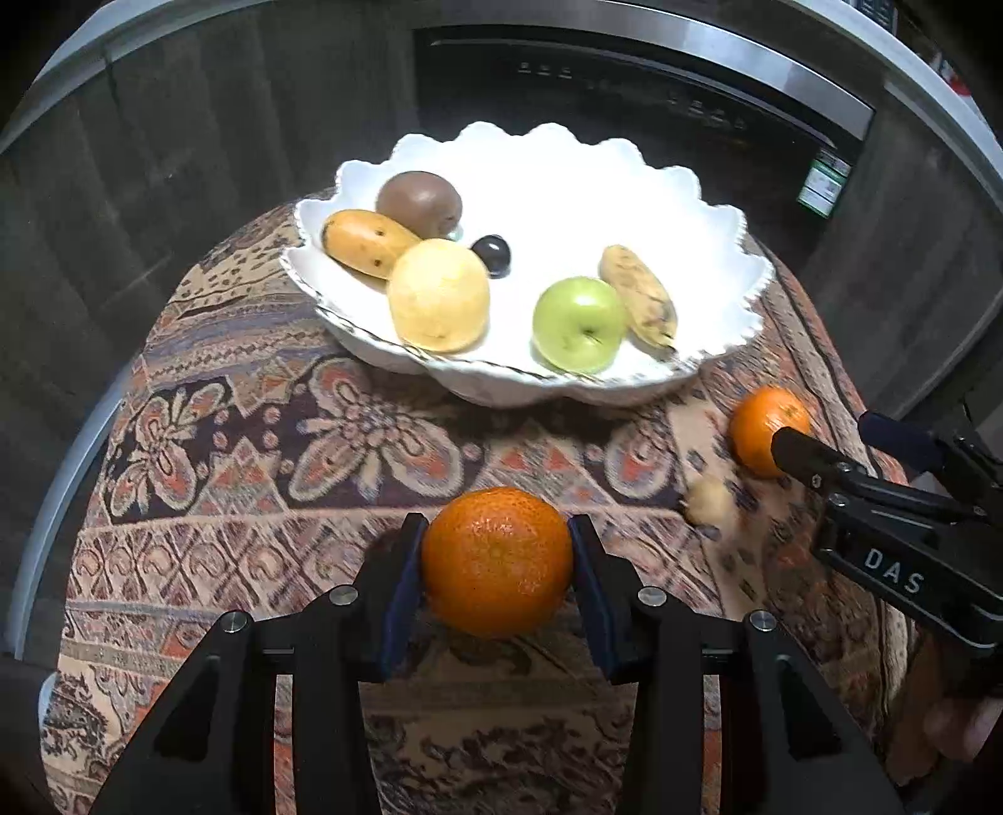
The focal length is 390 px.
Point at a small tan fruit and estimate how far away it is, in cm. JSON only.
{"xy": [437, 289], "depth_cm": 16.7}
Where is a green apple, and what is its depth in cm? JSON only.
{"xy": [580, 318], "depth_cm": 16.8}
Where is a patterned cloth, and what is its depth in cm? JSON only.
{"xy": [262, 456], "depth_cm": 17.4}
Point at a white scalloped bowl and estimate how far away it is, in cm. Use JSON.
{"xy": [562, 199], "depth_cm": 27.0}
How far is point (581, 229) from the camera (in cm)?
26.2
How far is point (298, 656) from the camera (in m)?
0.054
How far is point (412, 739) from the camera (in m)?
0.112
